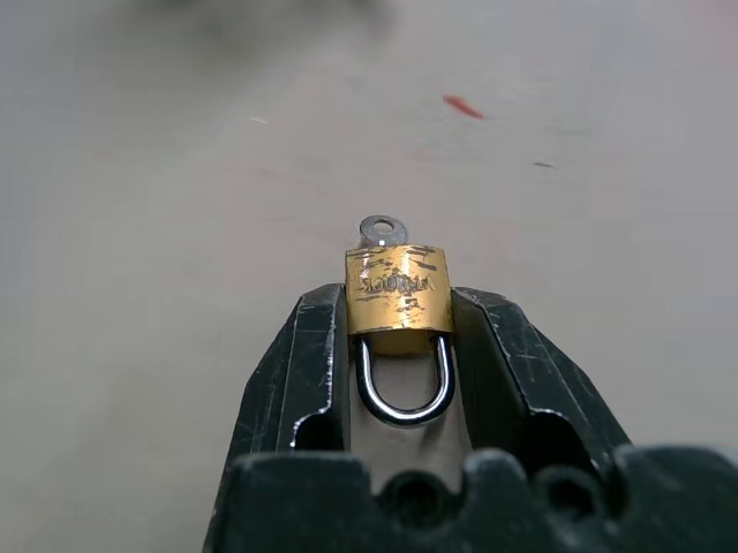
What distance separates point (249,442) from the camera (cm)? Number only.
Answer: 6.1
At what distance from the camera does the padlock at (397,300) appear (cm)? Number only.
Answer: 9.8
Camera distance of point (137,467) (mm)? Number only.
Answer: 83
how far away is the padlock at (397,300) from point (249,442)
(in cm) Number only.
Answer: 4.7
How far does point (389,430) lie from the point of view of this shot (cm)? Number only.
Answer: 9.2
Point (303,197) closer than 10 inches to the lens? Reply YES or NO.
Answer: YES
